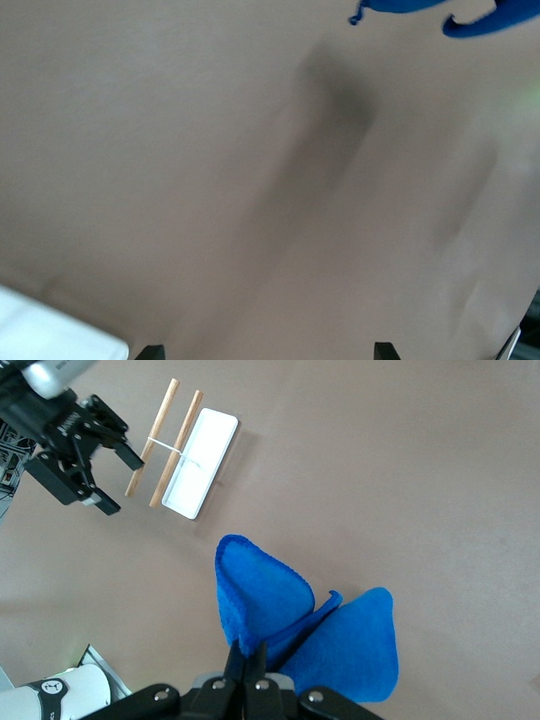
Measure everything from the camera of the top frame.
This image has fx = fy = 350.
Operator: How far does the camera sit from the rack at pixel [45, 345], in cm?
Robot: 31.8 centimetres
